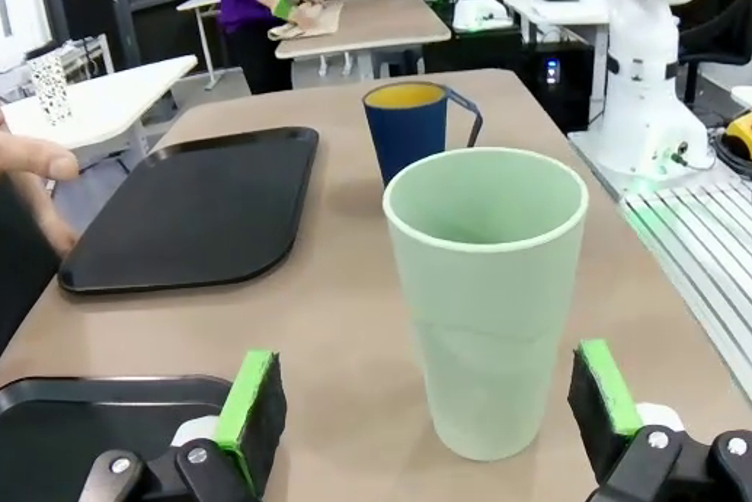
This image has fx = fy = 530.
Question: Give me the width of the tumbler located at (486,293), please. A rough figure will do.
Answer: Around 7 cm.

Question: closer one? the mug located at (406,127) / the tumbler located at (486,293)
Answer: The tumbler.

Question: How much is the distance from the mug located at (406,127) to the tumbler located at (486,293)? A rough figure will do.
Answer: Around 27 cm.

